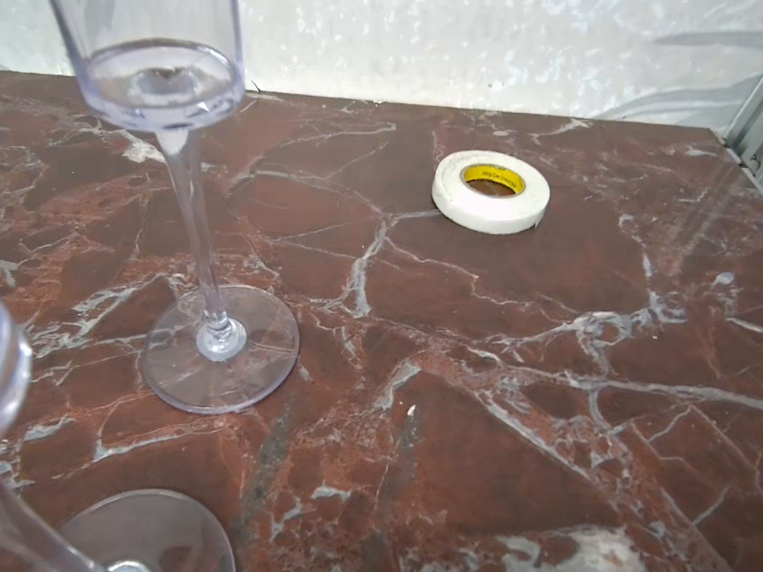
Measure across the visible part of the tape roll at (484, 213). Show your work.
Physical span ≈ 7.1 cm
Edge pixels: (434, 179), (546, 205)
Span in pixels = √((546 - 434)² + (205 - 179)²) = 115 px
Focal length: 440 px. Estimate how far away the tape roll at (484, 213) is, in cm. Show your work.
Distance = focal length × physical span / span in pixels = 440 × 7.1 / 115 = 27.2 cm
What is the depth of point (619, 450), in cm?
18.6
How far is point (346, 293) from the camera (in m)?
0.235
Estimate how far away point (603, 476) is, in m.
0.179
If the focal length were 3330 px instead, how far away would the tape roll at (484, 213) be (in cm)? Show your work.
Distance = focal length × physical span / span in pixels = 3330 × 7.1 / 115 = 205.6 cm
